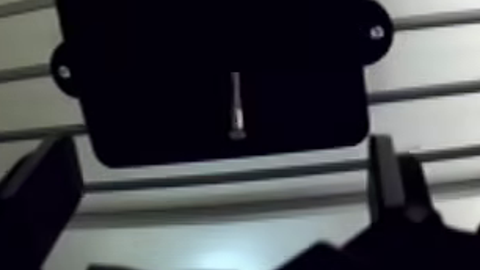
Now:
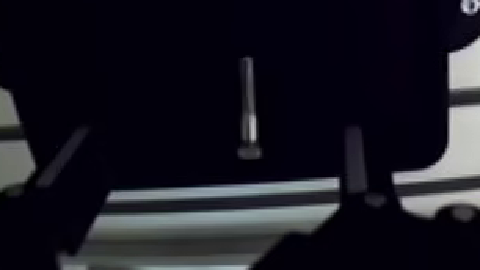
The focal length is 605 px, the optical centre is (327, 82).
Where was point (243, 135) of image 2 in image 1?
[233, 123]
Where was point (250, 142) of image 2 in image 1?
[237, 127]
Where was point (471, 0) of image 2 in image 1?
[377, 29]
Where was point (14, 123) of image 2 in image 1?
[80, 122]
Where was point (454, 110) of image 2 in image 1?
[371, 107]
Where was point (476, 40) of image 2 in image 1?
[383, 56]
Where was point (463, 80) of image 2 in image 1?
[376, 85]
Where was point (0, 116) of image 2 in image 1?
[69, 118]
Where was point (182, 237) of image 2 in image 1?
[195, 205]
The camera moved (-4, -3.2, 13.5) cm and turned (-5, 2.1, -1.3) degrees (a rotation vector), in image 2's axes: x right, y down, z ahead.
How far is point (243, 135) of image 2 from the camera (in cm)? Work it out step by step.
Same point in image 1: (233, 123)
Lens distortion: small
Without the rotation = (233, 123) rotated by (5, -2.1, 1.3) degrees = (210, 68)
Parallax in y = 68 - 135 = -67 px
Pixels from centre = 68 - 82 = -14 px
Depth = (focal length * move down - pixels from centre * move ahead) / parallax = (605 * (-3.2) - (-14) * 13.5) / (-67) = (-1936 - (-189)) / (-67) = -1747 / (-67) = 26.1 cm
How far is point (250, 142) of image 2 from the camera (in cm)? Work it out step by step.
Same point in image 1: (237, 127)
Lens distortion: small
Without the rotation = (237, 127) rotated by (5, -2.1, 1.3) degrees = (214, 72)
Parallax in y = 72 - 142 = -70 px
Pixels from centre = 72 - 82 = -10 px
Depth = (focal length * move down - pixels from centre * move ahead) / parallax = (605 * (-3.2) - (-10) * 13.5) / (-70) = (-1936 - (-135)) / (-70) = -1801 / (-70) = 25.7 cm
